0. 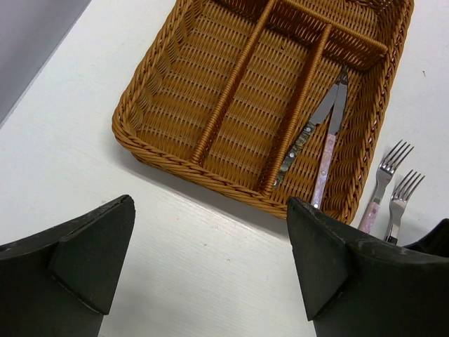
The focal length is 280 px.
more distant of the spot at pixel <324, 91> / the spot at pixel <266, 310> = spot at pixel <324, 91>
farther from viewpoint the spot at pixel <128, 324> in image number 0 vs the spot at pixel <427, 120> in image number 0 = spot at pixel <427, 120> in image number 0
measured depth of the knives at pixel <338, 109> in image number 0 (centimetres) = 39.5
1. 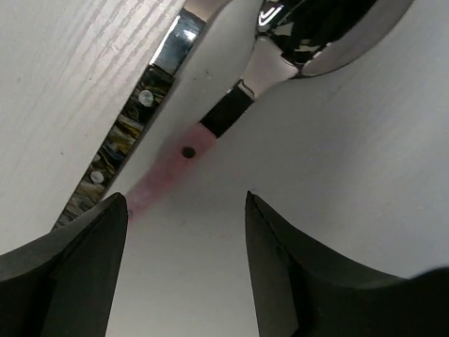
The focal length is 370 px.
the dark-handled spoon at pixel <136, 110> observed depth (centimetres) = 14.9
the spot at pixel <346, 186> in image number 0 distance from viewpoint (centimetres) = 33.0
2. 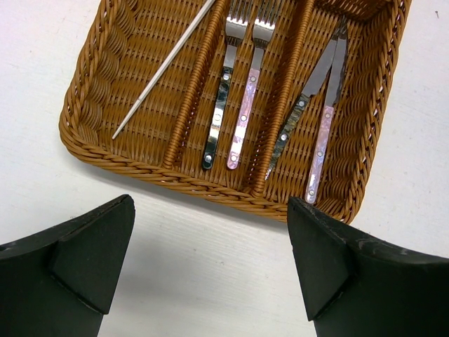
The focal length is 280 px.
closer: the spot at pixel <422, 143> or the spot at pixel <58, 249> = spot at pixel <58, 249>
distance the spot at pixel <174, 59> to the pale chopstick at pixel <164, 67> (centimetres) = 1.7
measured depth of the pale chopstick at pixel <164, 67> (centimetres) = 30.3
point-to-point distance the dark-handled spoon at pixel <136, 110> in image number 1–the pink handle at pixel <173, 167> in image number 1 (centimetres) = 3.3
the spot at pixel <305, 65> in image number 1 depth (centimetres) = 14.0
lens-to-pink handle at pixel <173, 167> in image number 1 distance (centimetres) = 16.8
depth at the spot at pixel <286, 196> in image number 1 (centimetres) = 17.6
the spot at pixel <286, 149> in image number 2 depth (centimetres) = 32.0
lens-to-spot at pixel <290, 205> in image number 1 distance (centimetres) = 17.9
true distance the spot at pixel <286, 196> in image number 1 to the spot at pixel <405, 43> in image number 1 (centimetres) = 8.0
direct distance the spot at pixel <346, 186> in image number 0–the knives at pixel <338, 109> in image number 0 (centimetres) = 12.7
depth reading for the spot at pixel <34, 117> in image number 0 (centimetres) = 34.5
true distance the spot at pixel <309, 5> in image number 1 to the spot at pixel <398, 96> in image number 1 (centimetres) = 5.7
